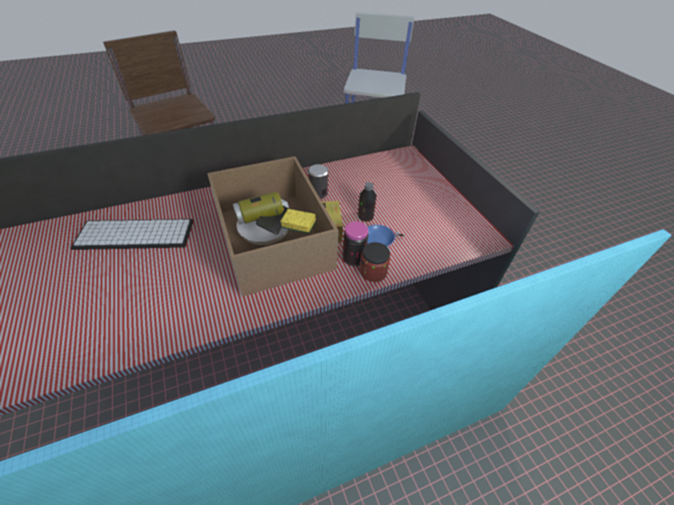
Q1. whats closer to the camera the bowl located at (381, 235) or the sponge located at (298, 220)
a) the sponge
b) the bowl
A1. a

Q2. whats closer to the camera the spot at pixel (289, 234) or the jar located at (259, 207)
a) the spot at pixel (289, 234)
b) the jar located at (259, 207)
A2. b

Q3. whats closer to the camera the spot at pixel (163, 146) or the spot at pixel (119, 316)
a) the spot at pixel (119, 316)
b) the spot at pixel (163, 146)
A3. a

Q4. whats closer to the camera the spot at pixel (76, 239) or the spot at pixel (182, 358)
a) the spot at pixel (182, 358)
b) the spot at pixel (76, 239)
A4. b

